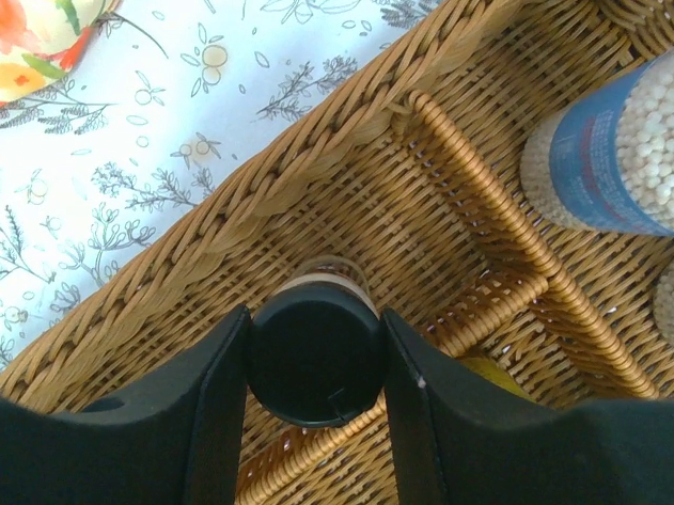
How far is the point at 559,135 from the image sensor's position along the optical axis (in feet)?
0.597

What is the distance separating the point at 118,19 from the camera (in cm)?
23.0

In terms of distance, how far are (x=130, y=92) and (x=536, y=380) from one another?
0.254 m

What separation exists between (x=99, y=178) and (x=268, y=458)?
164 millimetres

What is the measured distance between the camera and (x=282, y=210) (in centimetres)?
22.0

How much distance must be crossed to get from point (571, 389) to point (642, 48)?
0.549ft

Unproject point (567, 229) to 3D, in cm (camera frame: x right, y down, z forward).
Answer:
(11.4, -1.2, 22.9)

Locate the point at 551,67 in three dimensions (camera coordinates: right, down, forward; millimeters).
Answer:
(104, -90, 225)

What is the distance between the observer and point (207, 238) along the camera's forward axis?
0.579 feet

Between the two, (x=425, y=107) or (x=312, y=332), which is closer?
(x=312, y=332)

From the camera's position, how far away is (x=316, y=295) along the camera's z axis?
4.89 inches

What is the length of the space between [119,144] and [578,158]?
211 millimetres

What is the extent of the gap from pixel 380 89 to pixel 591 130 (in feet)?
0.243

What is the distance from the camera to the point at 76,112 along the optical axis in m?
0.233

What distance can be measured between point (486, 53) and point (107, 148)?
0.642 feet

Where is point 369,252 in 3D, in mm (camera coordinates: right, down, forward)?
(16, 0, 230)

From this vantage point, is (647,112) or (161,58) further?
(161,58)

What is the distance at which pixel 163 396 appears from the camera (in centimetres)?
7.6

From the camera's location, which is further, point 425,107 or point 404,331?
point 425,107

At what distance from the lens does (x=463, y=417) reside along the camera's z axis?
6.5cm

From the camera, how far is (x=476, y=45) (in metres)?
0.219

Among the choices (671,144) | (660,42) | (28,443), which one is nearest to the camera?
(28,443)

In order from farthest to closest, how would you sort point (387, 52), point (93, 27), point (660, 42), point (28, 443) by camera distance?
point (93, 27)
point (660, 42)
point (387, 52)
point (28, 443)
